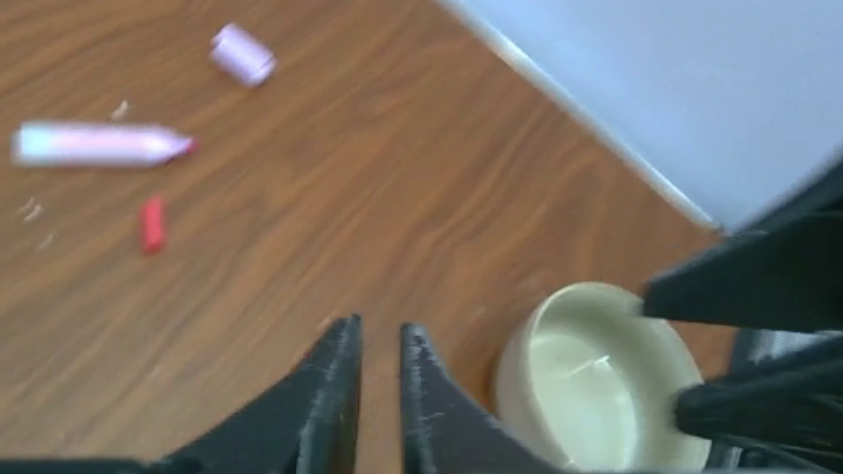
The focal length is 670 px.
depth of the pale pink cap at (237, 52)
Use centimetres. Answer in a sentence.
The depth of the pale pink cap at (237, 52) is 48.8 cm.
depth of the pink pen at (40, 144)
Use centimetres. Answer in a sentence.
The depth of the pink pen at (40, 144) is 39.0 cm.
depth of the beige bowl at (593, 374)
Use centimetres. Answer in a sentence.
The depth of the beige bowl at (593, 374) is 48.8 cm.
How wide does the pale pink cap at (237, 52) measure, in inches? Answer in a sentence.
For the pale pink cap at (237, 52), the width is 1.2 in.
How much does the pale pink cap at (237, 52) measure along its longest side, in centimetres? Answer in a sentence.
Lengthwise, the pale pink cap at (237, 52) comes in at around 4.8 cm.
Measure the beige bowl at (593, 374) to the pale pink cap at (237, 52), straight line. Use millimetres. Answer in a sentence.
A straight line from the beige bowl at (593, 374) to the pale pink cap at (237, 52) would be 354 mm long.
